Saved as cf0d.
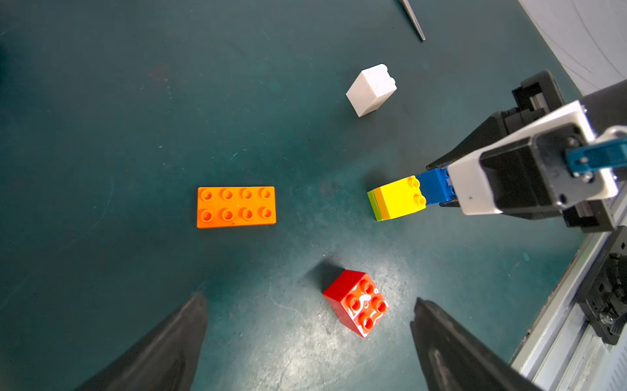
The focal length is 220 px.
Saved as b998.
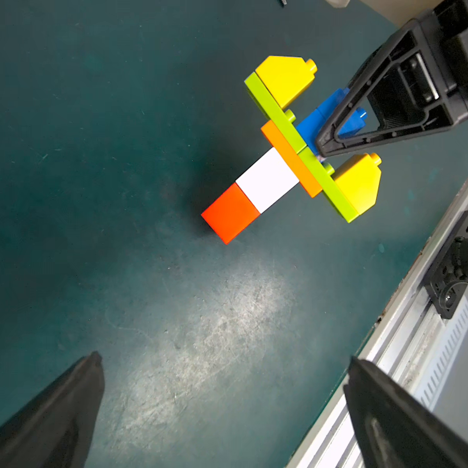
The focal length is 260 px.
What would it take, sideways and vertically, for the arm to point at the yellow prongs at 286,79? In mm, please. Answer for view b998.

right by 41, then up by 92

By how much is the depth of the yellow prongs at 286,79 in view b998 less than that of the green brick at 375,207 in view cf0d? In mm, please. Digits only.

48

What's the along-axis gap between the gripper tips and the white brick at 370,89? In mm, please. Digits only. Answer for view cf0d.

187

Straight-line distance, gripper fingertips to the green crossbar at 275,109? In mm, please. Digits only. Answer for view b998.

156

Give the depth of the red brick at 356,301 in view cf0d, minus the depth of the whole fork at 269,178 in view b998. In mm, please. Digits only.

-34

